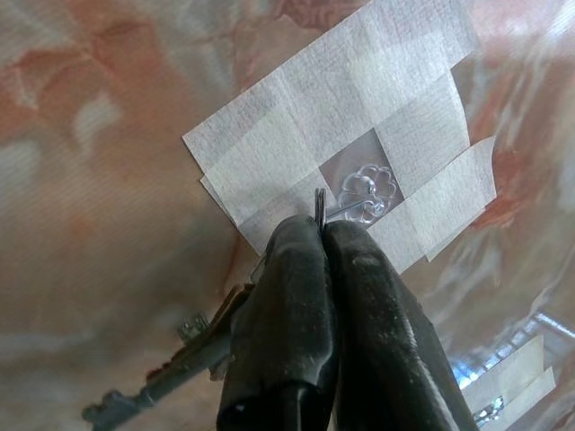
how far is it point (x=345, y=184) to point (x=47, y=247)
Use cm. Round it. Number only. 10
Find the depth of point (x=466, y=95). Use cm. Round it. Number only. 14
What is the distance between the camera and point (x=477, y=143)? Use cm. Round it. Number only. 15
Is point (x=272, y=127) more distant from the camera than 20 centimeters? nope
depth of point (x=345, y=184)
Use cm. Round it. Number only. 13
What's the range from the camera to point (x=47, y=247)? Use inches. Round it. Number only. 4
